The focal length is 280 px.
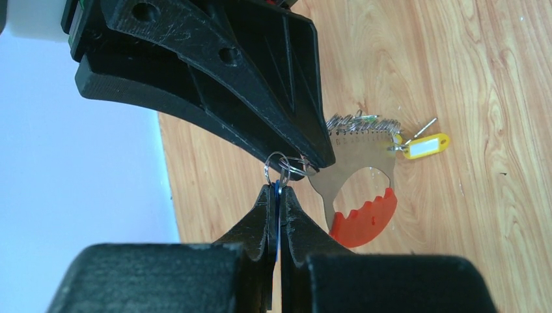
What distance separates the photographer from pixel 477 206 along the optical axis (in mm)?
288

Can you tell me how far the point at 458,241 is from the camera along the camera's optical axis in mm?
301

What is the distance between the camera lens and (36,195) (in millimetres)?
503

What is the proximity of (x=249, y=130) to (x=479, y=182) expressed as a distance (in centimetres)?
26.1

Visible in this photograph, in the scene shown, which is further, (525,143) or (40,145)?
(40,145)

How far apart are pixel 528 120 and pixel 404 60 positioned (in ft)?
0.437

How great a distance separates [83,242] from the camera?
0.544 meters

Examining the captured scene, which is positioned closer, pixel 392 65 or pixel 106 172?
pixel 392 65

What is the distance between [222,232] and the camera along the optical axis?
1.832 ft

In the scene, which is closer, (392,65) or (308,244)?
(308,244)

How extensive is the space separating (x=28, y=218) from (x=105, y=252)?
631 millimetres

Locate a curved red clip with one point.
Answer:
[366, 217]

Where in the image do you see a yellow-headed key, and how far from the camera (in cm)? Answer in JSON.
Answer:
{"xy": [425, 145], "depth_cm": 30.1}

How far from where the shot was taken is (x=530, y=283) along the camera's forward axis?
0.266 m

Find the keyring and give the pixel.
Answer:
(357, 171)

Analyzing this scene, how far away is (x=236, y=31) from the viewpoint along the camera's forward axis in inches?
4.89

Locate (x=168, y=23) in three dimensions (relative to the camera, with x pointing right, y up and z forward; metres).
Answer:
(-0.037, 0.045, 0.093)

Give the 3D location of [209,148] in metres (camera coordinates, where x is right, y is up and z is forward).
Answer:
(-0.143, 0.022, 0.561)

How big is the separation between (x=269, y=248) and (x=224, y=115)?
8.6 cm

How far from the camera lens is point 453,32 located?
11.39 inches
